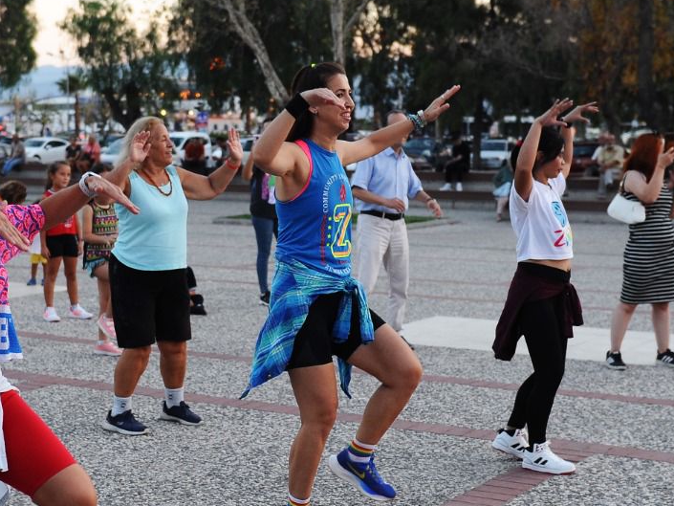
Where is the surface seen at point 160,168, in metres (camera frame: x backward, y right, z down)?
(-7.13, -1.01, -0.48)

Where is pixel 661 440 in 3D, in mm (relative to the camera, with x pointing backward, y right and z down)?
(-7000, 1799, 1045)

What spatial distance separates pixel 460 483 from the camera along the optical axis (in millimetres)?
6059

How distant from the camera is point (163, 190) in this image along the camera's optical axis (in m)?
7.17

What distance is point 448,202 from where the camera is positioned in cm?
2948

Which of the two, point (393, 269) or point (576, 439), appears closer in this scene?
point (576, 439)

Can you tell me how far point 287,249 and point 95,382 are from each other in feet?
13.2

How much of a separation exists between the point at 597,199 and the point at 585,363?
1939 centimetres

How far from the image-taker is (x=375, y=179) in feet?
32.3

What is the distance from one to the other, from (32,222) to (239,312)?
8.73 m

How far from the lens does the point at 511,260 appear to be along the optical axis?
17629 millimetres

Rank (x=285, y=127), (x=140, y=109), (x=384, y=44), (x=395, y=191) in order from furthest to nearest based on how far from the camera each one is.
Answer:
(x=140, y=109) > (x=384, y=44) > (x=395, y=191) > (x=285, y=127)

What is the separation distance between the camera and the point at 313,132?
4.97 metres

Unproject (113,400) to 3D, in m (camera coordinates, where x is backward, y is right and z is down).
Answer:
(-7.39, -1.34, 0.88)

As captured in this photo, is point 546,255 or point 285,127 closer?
point 285,127

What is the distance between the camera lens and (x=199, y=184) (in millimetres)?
6714

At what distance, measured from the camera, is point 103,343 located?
9666 mm

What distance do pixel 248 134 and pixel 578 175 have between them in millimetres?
31813

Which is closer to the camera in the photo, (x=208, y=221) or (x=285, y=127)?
(x=285, y=127)

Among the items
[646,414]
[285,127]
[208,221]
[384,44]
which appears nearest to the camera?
[285,127]

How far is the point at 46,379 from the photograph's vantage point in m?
8.69

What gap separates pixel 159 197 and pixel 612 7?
28.9 m

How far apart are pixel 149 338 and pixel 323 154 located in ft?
8.37
